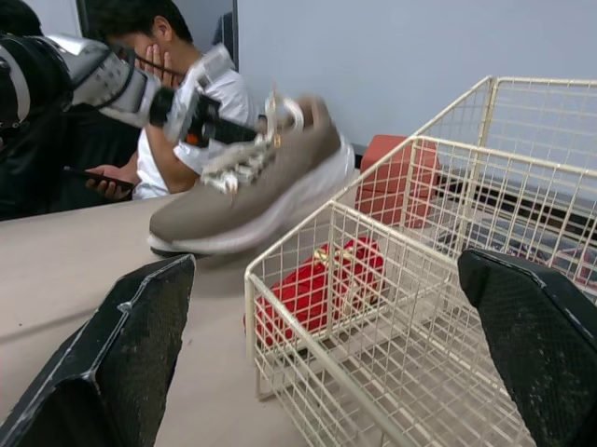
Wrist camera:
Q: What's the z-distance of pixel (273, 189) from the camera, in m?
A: That's 0.360 meters.
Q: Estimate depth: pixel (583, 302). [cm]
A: Pixel (583, 302) sits about 6.6 centimeters away.
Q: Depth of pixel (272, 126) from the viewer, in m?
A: Maybe 0.375 meters.
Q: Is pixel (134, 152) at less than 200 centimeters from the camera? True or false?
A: true
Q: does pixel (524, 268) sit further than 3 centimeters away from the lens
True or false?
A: true
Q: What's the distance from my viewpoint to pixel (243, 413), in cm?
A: 24.6 centimeters from the camera.
